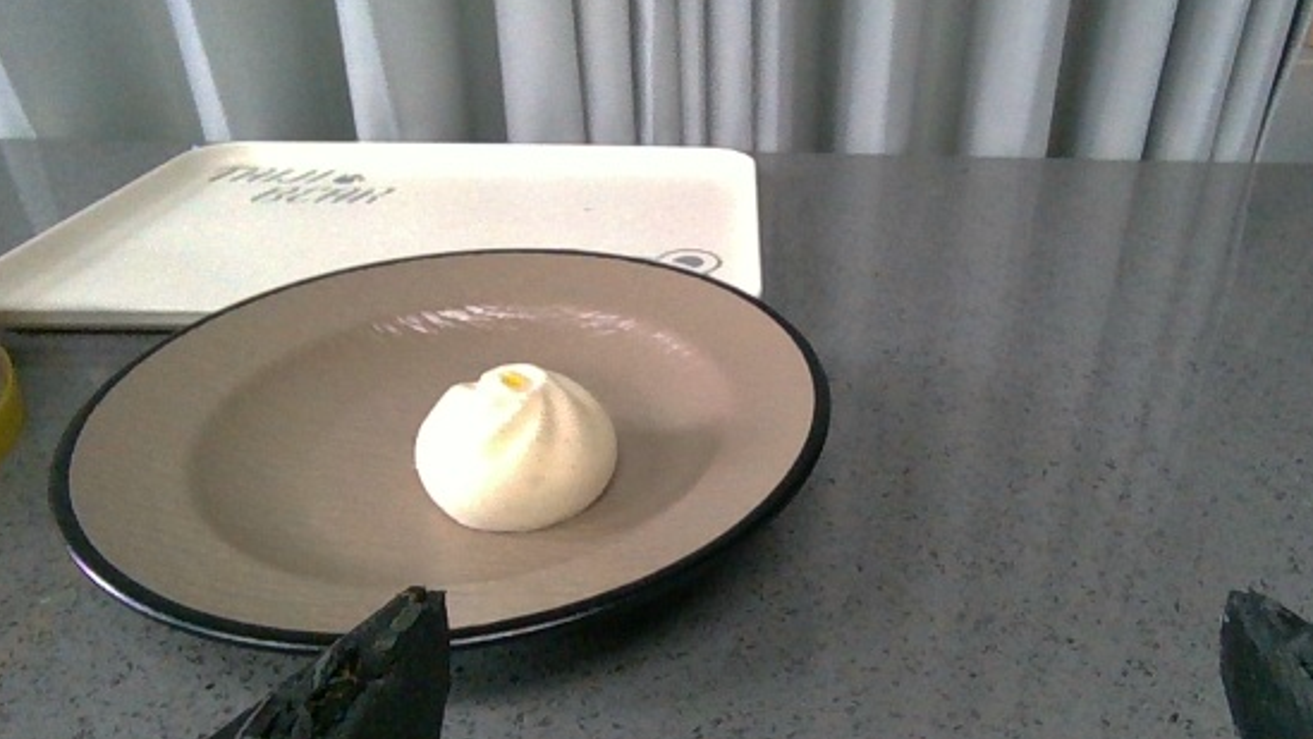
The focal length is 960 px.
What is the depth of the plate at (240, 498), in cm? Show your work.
Physical size ≈ 20.9 cm
Edge pixels: (56, 463), (824, 434)
Size in pixels = √((824 - 56)² + (463 - 434)²) = 769 px
Depth = focal length · physical size / size in pixels = 960 · 20.9 / 769 = 26.1 cm
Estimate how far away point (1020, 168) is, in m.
0.695
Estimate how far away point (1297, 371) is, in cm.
42.0
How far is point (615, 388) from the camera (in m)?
0.347
